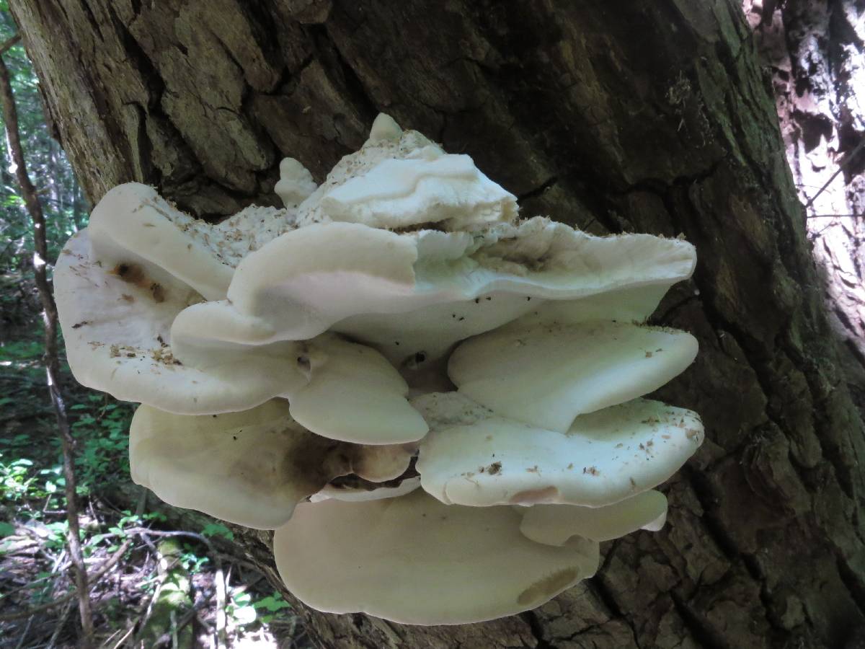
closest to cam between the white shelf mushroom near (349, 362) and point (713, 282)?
the white shelf mushroom near (349, 362)
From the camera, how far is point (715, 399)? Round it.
21in
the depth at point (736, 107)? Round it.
20in
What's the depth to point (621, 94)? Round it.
18in
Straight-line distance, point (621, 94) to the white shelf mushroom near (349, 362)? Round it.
10in
